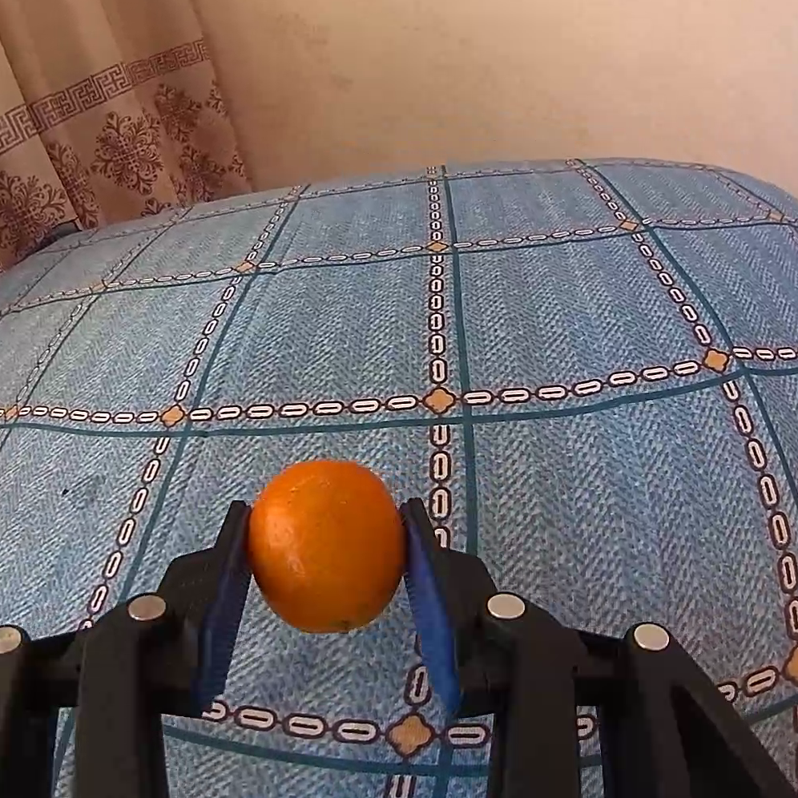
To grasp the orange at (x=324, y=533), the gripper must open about 3 cm.
